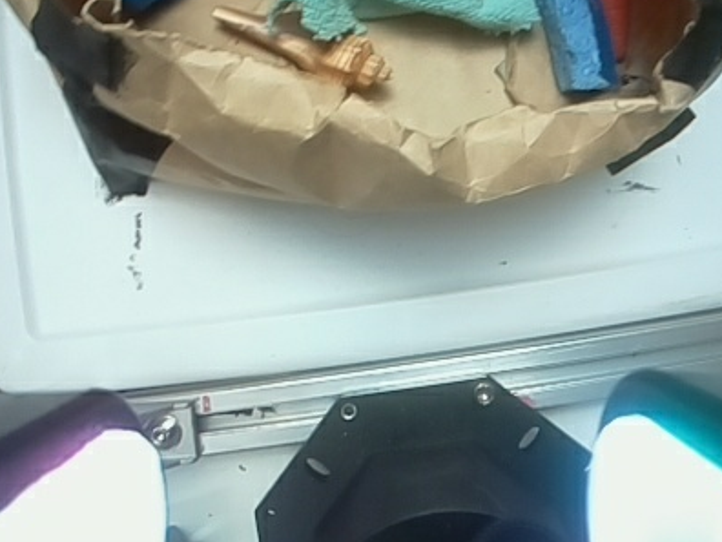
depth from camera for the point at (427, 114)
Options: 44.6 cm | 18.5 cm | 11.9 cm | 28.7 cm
28.7 cm
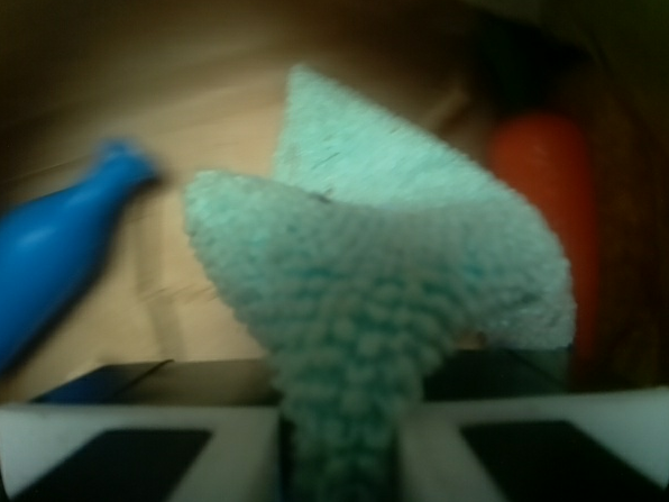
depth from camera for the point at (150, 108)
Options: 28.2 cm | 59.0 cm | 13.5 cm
13.5 cm
